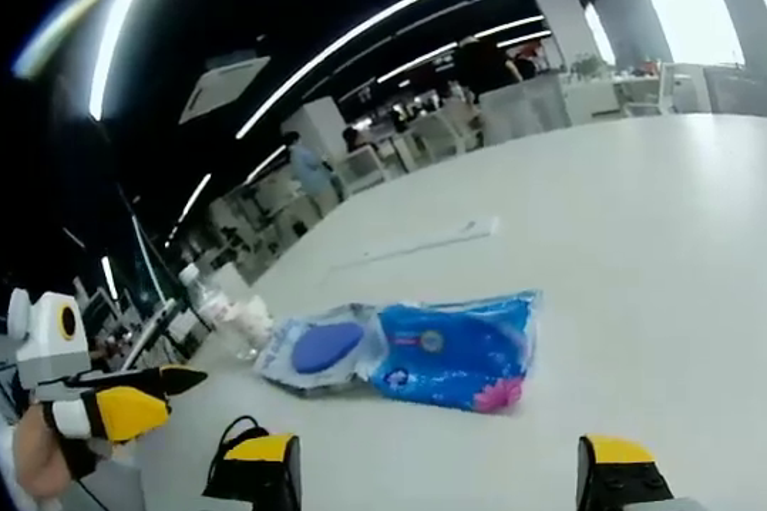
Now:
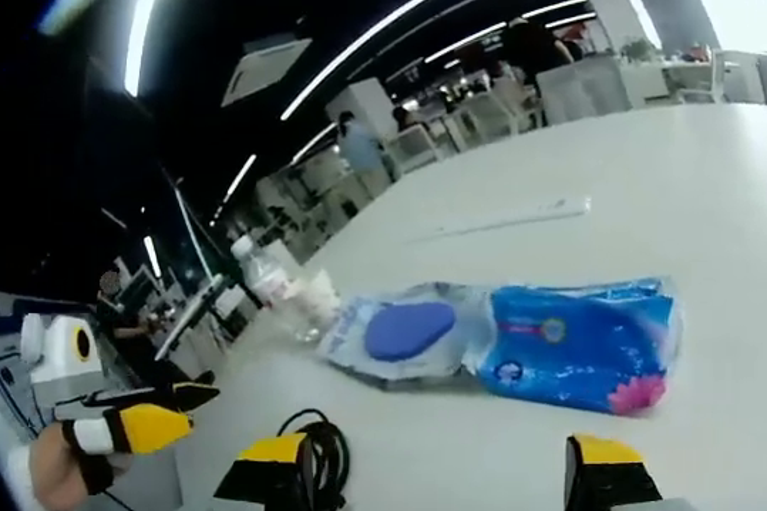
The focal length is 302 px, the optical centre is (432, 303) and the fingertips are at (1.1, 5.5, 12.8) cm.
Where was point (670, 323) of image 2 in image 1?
[527, 332]
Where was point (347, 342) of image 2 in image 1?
[278, 359]
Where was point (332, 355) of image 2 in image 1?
[265, 370]
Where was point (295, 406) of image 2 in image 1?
[234, 415]
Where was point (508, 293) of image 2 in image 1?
[394, 311]
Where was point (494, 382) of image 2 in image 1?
[385, 387]
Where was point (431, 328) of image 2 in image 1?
[343, 343]
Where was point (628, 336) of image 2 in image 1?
[495, 343]
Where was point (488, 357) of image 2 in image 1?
[380, 366]
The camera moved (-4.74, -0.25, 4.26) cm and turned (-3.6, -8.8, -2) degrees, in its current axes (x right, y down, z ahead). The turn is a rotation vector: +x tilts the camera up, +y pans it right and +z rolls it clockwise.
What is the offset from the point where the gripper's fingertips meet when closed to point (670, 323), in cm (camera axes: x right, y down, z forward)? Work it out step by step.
Match in image 1: (527, 332)
Lens distortion: too large to triangulate
Estimated depth: about 13.4 cm
Right of the camera: about 13.7 cm
Down from the camera: about 1.2 cm
Offset = (right, down, depth) - fingertips = (13.7, 1.2, 13.4) - (1.1, 5.5, 12.8) = (12.6, -4.3, 0.6) cm
Between the fingers? no
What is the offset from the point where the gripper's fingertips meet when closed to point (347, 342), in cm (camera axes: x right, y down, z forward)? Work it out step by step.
Match in image 1: (278, 359)
Lens distortion: too large to triangulate
Estimated depth: about 34.0 cm
Right of the camera: about -9.9 cm
Down from the camera: about 4.5 cm
Offset = (right, down, depth) - fingertips = (-9.9, 4.5, 34.0) - (1.1, 5.5, 12.8) = (-11.0, -1.0, 21.2) cm
Between the fingers? no
